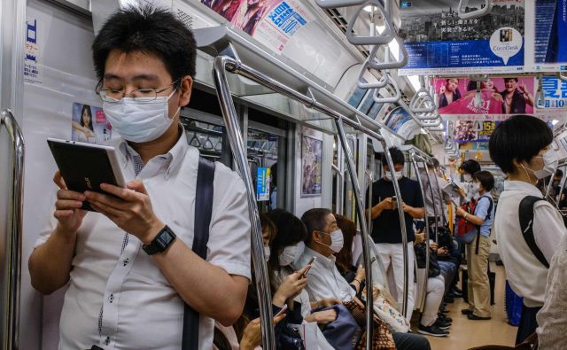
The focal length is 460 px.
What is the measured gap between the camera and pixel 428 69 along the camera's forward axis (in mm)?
4762

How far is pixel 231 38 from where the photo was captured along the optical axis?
2027 mm

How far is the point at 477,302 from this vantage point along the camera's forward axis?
5.95 meters

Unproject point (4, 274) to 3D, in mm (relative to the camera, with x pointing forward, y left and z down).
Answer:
(1350, 814, 290)

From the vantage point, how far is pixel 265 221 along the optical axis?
2.76 metres

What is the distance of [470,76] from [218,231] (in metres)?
6.51

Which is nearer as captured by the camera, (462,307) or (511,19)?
(511,19)

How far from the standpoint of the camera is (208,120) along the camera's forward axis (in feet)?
10.9

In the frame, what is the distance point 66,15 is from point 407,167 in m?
8.80

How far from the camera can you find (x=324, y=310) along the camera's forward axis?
2678 mm

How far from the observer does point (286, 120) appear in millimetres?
4520

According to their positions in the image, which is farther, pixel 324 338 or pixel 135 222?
pixel 324 338

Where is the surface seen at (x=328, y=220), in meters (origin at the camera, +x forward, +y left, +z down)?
(3.18, -0.31, 0.31)

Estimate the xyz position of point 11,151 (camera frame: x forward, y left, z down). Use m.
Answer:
(1.35, 0.79, -0.07)

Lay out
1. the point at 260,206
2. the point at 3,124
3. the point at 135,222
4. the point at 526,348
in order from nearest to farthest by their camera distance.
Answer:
the point at 135,222 → the point at 3,124 → the point at 526,348 → the point at 260,206

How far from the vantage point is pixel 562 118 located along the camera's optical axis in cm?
720

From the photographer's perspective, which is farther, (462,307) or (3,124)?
(462,307)

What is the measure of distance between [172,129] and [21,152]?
429 mm

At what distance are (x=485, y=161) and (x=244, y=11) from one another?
1493 centimetres

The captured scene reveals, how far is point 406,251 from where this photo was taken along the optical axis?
4.15 meters

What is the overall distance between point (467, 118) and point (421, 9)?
3.71 m

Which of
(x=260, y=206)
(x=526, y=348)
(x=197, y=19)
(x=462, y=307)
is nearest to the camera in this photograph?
(x=526, y=348)

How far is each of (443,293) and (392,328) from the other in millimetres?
2314
